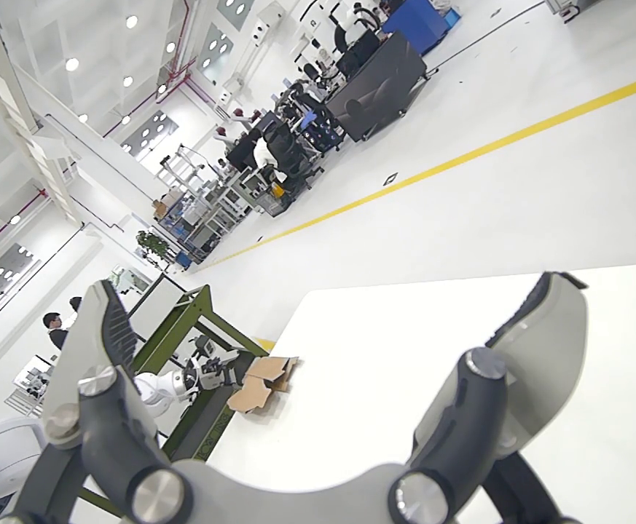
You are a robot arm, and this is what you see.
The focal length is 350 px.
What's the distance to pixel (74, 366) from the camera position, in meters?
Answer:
0.086
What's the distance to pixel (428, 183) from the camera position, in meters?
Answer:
2.069
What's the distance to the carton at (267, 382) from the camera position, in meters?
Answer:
0.728
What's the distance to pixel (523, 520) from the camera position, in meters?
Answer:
0.074
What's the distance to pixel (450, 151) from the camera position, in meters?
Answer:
2.120
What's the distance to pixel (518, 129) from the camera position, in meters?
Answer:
1.789
